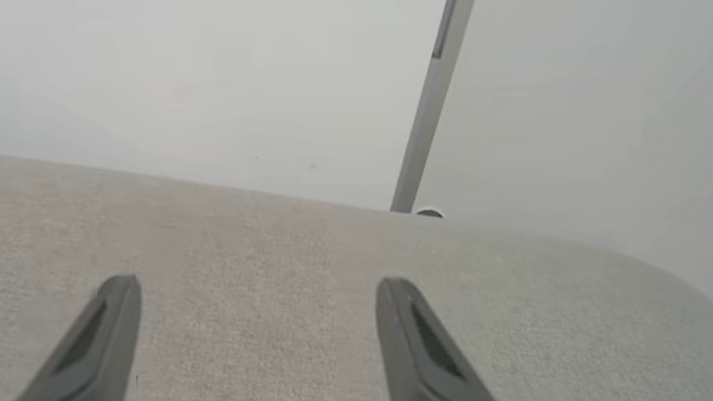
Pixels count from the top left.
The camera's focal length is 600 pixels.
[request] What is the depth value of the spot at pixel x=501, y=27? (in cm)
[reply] Maybe 67.8 centimetres.
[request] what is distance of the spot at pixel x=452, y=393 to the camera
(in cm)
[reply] Looks like 8.3 centimetres.
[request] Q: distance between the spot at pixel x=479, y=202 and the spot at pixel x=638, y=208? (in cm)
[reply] Estimated: 18.8 centimetres.
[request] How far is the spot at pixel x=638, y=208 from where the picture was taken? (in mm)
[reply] Around 781 millimetres.
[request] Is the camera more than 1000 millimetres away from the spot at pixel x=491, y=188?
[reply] No
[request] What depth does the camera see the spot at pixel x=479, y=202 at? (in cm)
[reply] It's about 76.5 centimetres away.
